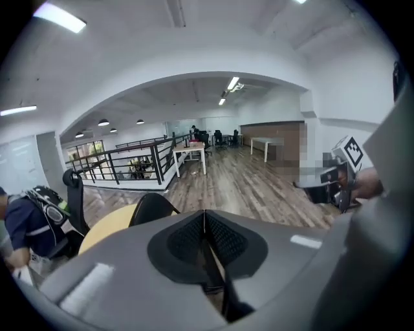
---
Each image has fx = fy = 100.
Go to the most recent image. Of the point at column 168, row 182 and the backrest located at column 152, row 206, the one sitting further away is the point at column 168, row 182.
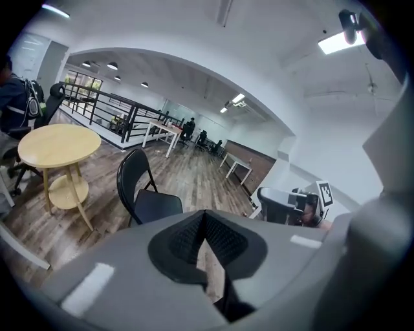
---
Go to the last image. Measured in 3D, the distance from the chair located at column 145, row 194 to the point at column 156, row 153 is 202 centimetres.
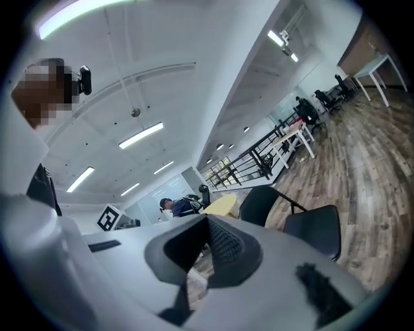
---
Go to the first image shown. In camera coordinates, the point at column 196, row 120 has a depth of 553 centimetres.
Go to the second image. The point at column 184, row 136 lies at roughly 434 centimetres from the camera.
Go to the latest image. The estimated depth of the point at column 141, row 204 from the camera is 491 centimetres.
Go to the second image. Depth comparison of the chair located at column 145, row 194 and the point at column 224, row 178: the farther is the point at column 224, row 178.
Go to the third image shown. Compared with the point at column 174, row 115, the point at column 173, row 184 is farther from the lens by 252 centimetres.
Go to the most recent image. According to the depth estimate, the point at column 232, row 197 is 104 centimetres from the camera.
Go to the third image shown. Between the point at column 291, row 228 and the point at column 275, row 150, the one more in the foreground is the point at column 291, row 228.
